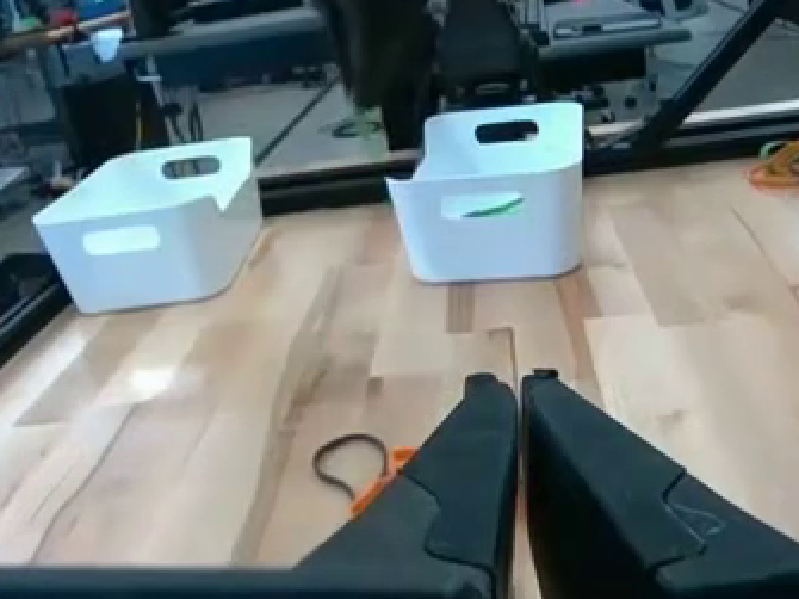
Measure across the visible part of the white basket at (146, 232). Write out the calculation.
Real span: about 17.8 cm
Opposite edges: (44, 243), (259, 212)
Span in the image = sqrt((259 - 44)^2 + (243 - 212)^2) = 217 px
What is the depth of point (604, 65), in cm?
109.2
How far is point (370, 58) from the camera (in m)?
0.385
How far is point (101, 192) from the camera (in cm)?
67.5
